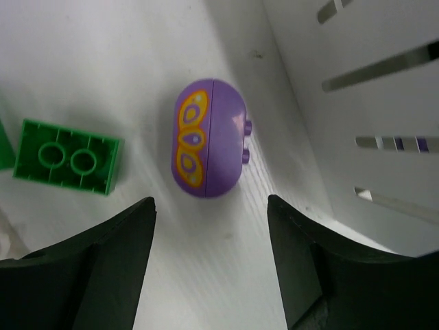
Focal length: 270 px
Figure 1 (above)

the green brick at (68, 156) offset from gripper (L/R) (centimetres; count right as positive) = -7.7
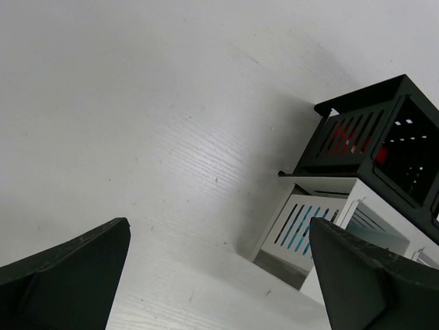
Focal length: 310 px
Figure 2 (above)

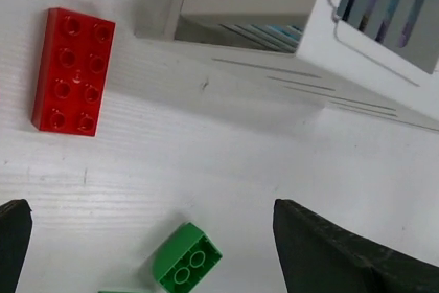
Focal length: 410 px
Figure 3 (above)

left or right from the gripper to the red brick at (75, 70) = left
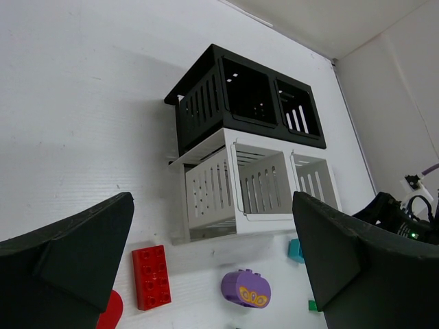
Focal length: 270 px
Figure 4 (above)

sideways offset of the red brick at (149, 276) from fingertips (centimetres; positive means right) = -7.2
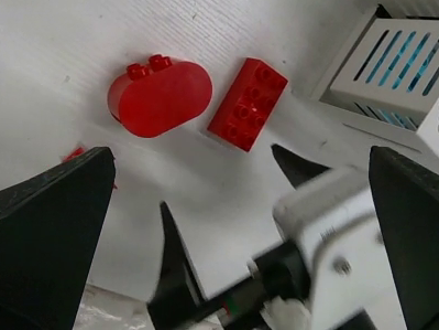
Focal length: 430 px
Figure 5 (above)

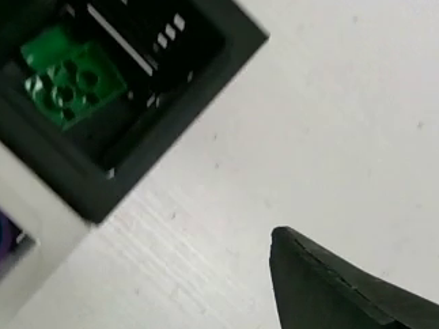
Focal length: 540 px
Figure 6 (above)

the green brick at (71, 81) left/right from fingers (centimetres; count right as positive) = -3.2
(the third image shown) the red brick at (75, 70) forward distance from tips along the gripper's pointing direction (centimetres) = 9.1
